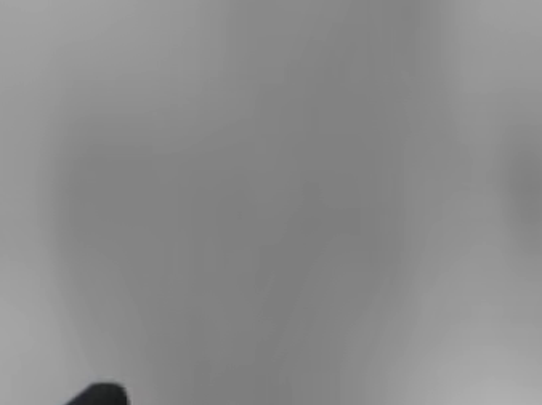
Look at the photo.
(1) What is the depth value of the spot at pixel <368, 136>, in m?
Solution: Roughly 0.188 meters from the viewpoint.
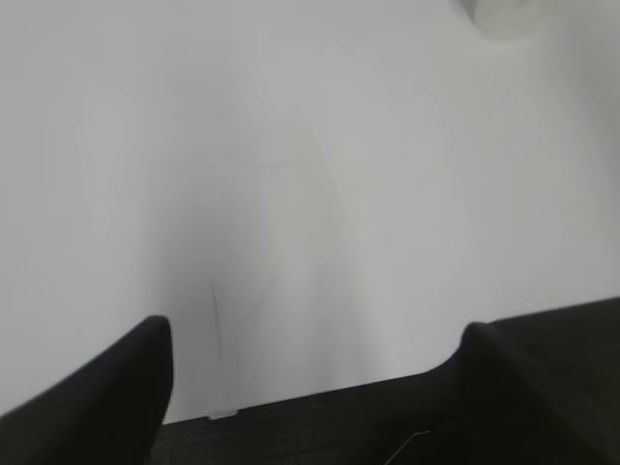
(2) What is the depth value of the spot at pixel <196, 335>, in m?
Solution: Roughly 0.332 meters from the viewpoint.
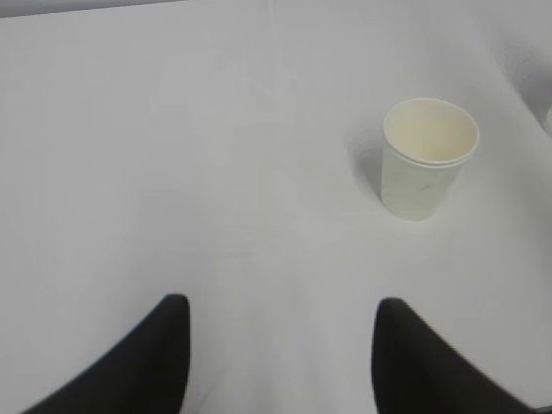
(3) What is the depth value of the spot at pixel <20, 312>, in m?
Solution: Roughly 0.383 meters from the viewpoint.
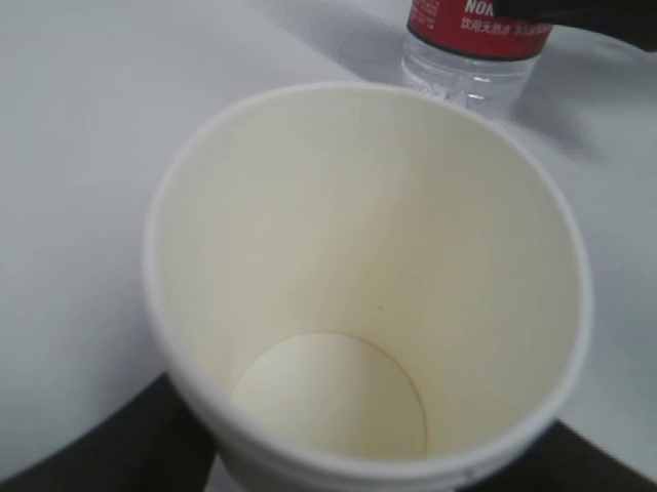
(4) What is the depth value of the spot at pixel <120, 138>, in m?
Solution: Roughly 0.224 meters from the viewpoint.
